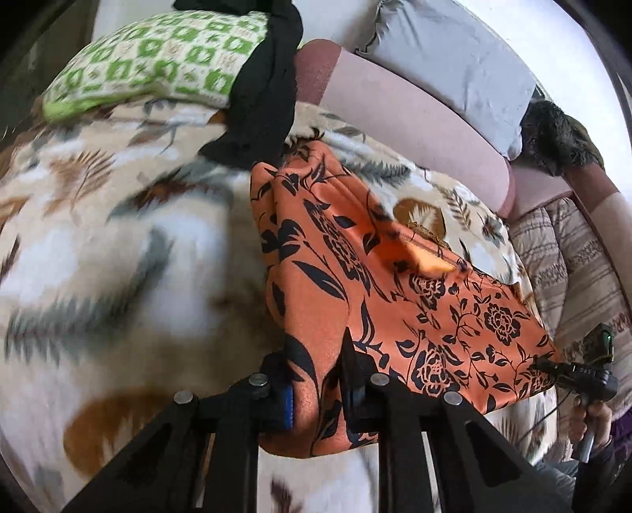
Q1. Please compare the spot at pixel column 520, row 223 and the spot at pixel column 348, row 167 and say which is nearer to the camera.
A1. spot at pixel column 348, row 167

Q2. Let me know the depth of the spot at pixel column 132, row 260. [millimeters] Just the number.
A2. 162

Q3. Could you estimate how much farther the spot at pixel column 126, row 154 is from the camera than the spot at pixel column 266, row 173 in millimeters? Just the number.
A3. 57

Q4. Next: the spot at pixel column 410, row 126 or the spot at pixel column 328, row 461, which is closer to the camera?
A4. spot at pixel column 328, row 461

